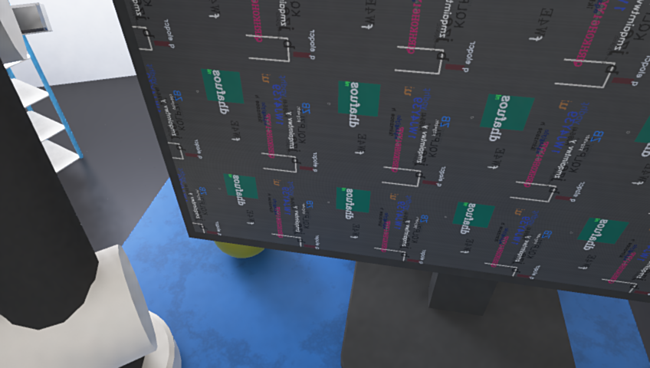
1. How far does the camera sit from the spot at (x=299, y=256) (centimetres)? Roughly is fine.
52 cm.
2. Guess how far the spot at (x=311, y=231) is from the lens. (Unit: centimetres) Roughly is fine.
40 cm.
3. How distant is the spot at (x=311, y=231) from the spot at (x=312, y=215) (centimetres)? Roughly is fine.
2 cm.
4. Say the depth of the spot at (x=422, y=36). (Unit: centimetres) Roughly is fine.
26 cm.
